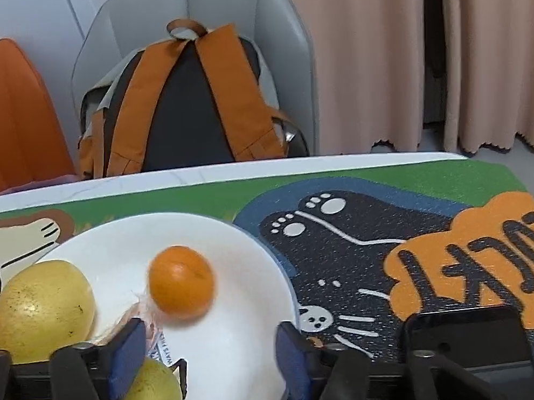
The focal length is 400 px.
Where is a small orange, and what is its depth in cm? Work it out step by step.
Position in the image: (181, 278)
Endpoints: (181, 245), (181, 318)
Size in pixels = 318 − 245 = 73 px
True size ≈ 4.5 cm
Depth = focal length × true size / size in pixels = 400 × 4.5 / 73 = 24.7 cm
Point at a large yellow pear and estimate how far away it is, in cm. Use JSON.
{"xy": [43, 312], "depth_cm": 21.5}
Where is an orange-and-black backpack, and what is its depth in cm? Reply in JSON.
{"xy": [184, 103], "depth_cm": 59.6}
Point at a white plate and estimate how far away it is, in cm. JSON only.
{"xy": [235, 397], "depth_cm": 19.5}
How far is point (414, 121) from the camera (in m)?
1.37
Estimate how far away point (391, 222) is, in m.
0.28
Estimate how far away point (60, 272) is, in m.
0.24
